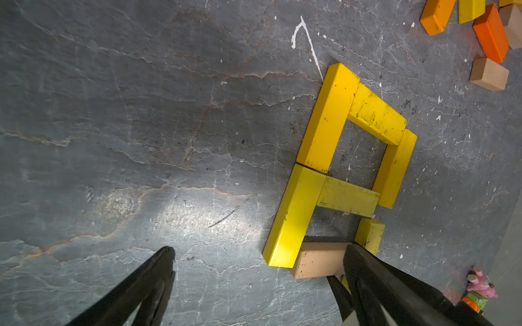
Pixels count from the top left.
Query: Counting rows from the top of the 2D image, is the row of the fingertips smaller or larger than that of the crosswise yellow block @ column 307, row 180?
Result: larger
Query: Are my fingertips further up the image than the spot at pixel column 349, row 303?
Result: yes
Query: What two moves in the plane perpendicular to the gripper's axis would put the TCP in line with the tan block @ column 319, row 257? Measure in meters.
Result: 0.063 metres to the right, then 0.086 metres down
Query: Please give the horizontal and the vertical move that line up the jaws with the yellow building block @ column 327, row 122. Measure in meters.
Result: 0.060 metres to the right, then 0.039 metres up
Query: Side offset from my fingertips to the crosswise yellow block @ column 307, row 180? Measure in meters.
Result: 0.043 metres to the right
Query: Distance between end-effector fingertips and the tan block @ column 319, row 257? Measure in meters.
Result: roughly 0.124 metres
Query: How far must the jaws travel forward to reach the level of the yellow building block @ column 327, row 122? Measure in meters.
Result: roughly 0.096 metres
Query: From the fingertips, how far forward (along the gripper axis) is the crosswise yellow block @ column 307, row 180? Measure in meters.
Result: roughly 0.077 metres
